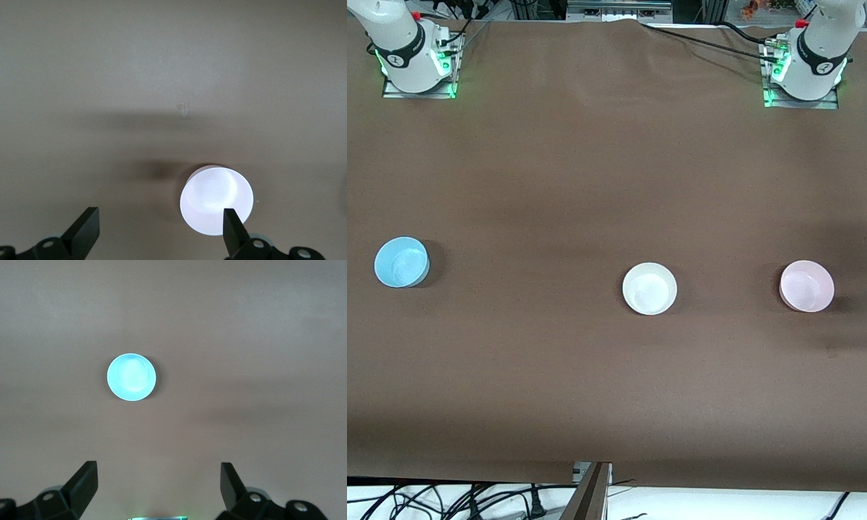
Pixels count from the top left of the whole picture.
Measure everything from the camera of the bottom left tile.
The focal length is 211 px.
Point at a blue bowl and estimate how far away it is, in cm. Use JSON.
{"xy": [131, 377], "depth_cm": 55.9}
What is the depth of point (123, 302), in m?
0.519
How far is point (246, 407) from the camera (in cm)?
60.0
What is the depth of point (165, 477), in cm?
63.7
